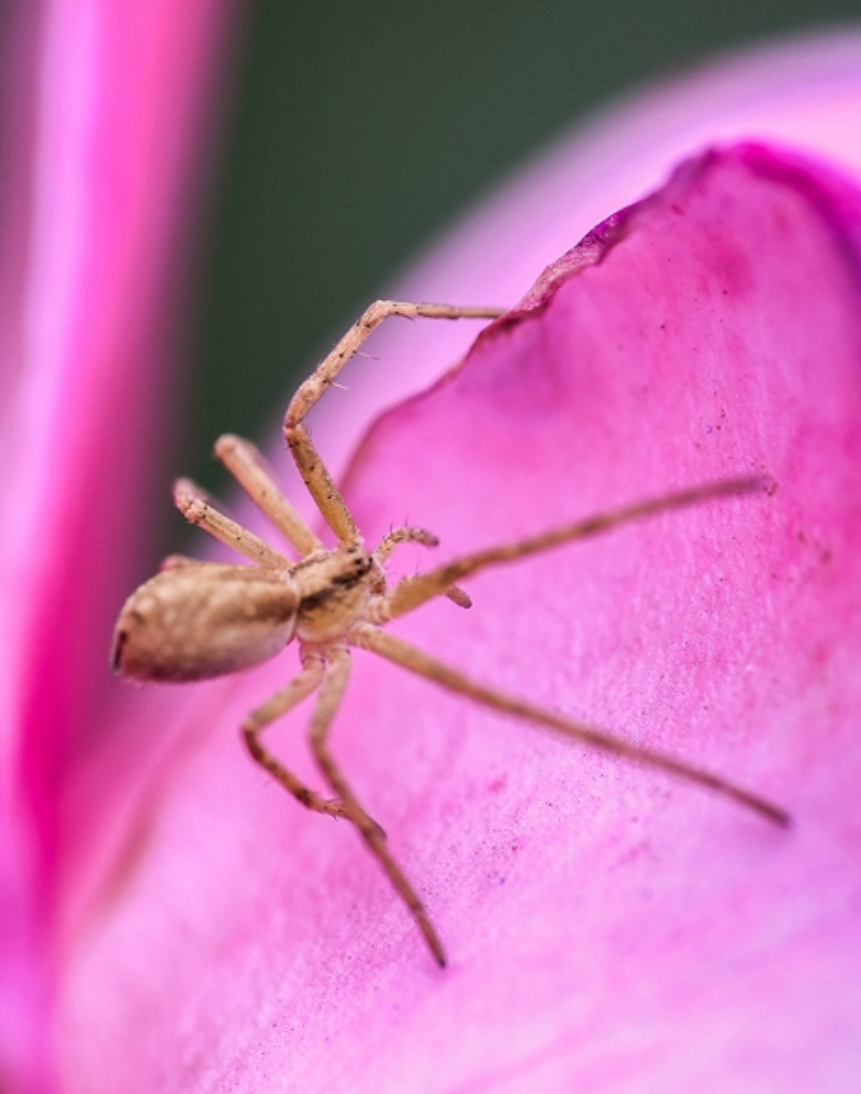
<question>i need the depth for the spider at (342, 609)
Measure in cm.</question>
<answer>5.1</answer>
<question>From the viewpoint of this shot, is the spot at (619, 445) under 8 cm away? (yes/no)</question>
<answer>yes</answer>
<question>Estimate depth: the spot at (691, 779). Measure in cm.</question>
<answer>3.6</answer>
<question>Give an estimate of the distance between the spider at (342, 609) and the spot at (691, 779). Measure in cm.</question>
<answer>1.6</answer>
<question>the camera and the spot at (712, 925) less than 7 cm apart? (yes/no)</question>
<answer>yes</answer>
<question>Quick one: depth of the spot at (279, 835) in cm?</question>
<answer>4.6</answer>
